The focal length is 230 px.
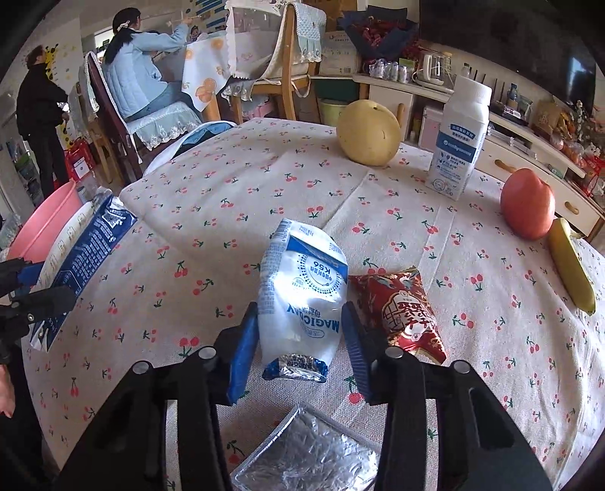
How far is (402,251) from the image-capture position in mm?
173

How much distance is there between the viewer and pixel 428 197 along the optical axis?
0.716ft

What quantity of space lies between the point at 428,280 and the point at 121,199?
381mm

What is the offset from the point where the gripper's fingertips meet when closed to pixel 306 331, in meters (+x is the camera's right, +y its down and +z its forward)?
(0.000, 0.002, -0.024)

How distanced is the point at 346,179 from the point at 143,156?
1276 millimetres

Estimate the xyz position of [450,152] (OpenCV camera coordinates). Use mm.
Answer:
(148, -100, 187)

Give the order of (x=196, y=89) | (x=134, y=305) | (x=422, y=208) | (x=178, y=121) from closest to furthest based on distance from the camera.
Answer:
(x=134, y=305)
(x=422, y=208)
(x=196, y=89)
(x=178, y=121)

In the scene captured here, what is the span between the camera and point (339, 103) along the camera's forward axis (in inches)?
48.10

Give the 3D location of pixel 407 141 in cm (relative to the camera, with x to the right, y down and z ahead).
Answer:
(56.7, -60.2, 109.5)

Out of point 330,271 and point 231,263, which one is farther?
point 231,263

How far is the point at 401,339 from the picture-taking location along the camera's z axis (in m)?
0.104

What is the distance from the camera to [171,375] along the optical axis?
0.206ft

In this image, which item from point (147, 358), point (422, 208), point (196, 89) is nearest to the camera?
point (147, 358)

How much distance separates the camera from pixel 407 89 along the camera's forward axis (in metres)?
0.881

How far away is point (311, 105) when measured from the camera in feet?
4.494

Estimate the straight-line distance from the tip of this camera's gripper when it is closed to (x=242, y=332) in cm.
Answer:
4.8

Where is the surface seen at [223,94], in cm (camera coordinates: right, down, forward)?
(-49.8, -96.1, 114.6)

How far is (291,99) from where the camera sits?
1095 millimetres

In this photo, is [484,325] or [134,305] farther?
[134,305]

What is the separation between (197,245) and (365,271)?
5.45 inches

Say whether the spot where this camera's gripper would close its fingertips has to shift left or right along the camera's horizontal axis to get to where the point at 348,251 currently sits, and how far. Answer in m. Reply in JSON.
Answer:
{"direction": "right", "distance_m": 0.033}

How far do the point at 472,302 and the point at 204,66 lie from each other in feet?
4.674

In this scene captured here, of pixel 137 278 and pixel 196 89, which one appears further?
pixel 196 89

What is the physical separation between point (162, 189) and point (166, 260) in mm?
141

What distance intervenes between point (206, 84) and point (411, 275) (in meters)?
1.373

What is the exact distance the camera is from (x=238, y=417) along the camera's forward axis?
0.100 m

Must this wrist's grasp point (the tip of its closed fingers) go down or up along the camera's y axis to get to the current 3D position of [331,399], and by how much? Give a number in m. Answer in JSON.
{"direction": "down", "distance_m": 0.044}
